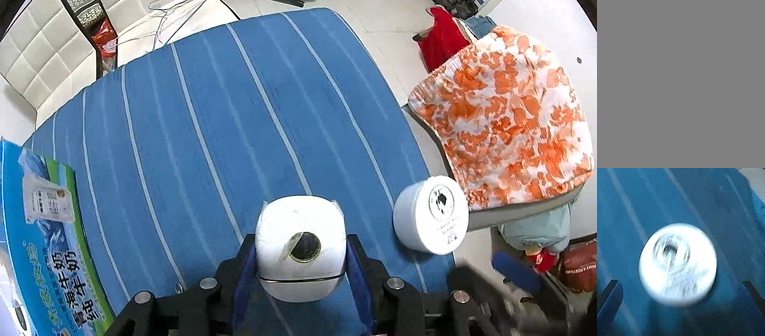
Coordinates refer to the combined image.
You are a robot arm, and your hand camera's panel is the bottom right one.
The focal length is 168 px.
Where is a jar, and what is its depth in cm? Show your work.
Pixel: (678, 265)
Endpoints: (639, 259), (716, 269)
Size in the image = √((716 - 639)² + (269 - 259)²) = 78 px
Actual size ≈ 6.6 cm
Distance = focal length × actual size / size in the image = 168 × 6.6 / 78 = 14.2 cm
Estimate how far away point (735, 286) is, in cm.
16.1
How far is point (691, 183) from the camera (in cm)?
22.0
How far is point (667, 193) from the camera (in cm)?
18.8
